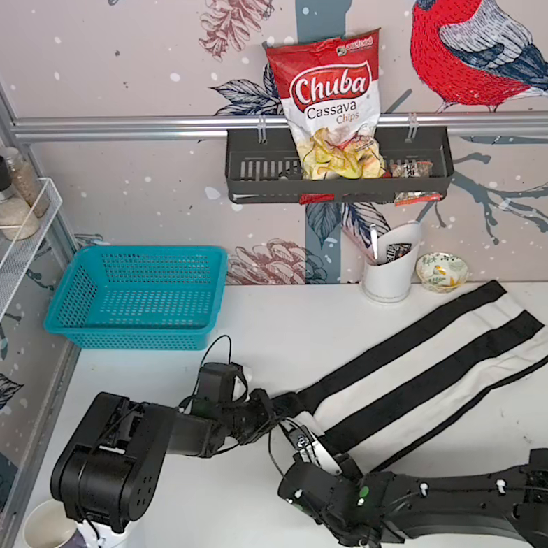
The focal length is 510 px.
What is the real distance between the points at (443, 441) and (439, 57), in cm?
69.7
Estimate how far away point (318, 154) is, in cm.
88.7
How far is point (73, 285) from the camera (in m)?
1.144
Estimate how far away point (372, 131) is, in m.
0.883
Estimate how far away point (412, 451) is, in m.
0.948
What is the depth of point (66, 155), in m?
1.022
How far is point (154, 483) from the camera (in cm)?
55.8
